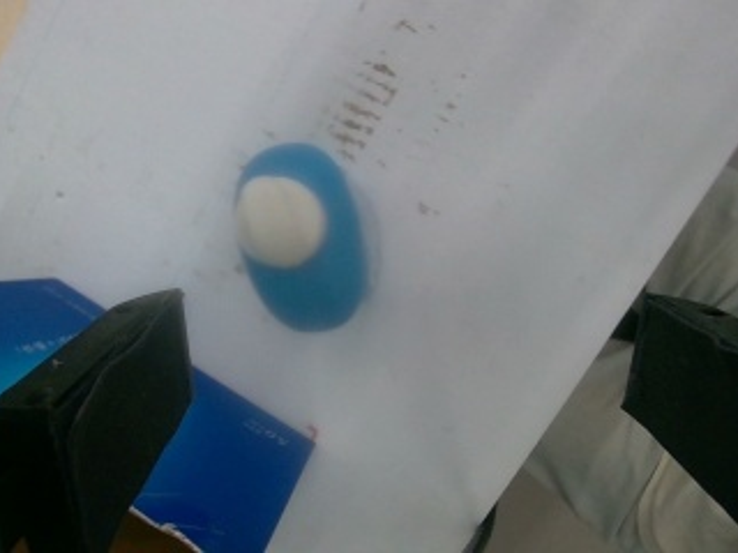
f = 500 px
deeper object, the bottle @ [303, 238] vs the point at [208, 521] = the point at [208, 521]
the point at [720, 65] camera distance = 34.1 cm
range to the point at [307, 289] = 20.3 cm
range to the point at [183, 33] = 36.7 cm
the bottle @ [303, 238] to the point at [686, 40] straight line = 32.2 cm
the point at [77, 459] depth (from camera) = 6.2 cm
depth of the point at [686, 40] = 34.1 cm
